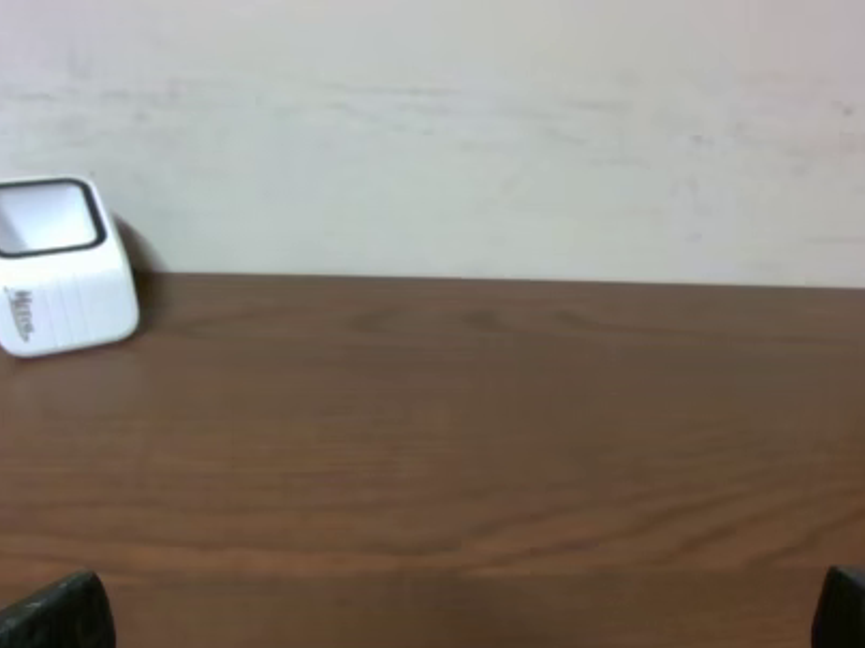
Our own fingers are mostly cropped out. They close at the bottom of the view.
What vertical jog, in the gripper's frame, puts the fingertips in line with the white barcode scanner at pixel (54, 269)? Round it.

Down 5 centimeters.

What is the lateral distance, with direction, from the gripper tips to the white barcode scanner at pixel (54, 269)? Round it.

Left 26 centimeters.

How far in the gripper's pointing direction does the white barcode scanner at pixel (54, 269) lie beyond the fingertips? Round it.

Roughly 36 centimeters.

